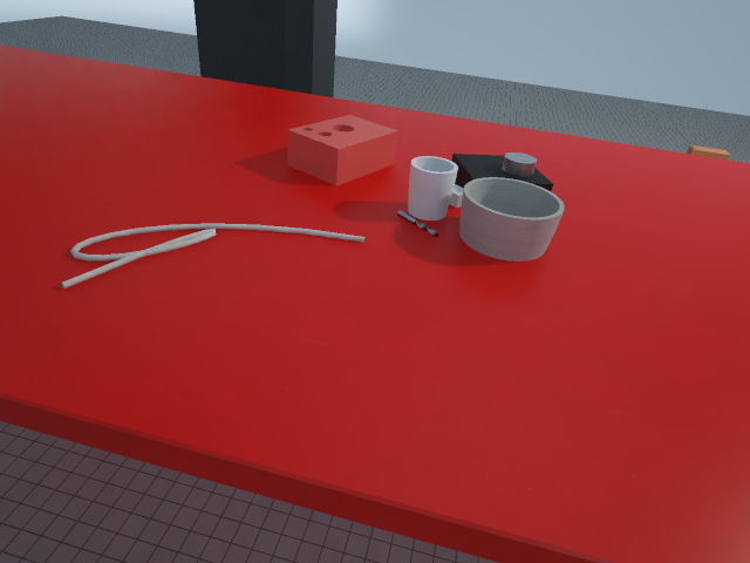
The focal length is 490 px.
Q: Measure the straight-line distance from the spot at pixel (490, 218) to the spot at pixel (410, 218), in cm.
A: 10.3 cm
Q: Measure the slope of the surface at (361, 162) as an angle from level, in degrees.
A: 90°
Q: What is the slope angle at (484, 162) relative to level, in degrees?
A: 0°
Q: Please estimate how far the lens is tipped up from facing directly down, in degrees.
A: 56°
